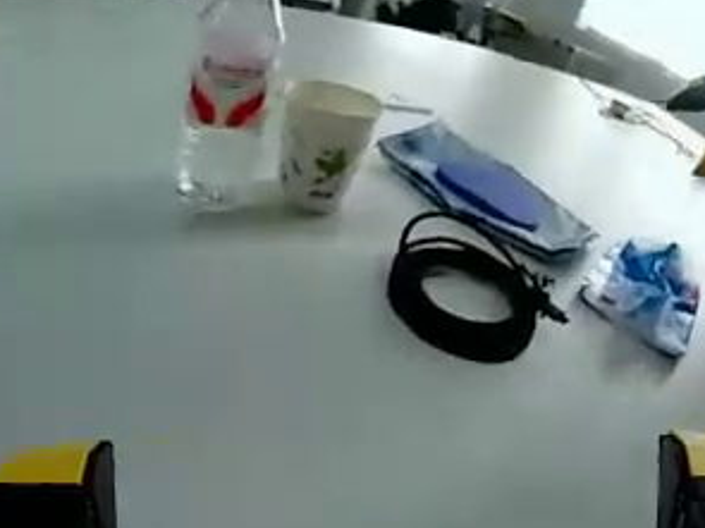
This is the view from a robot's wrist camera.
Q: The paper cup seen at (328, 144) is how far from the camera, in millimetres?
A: About 335 millimetres.
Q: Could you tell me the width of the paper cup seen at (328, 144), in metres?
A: Somewhere near 0.057 metres.
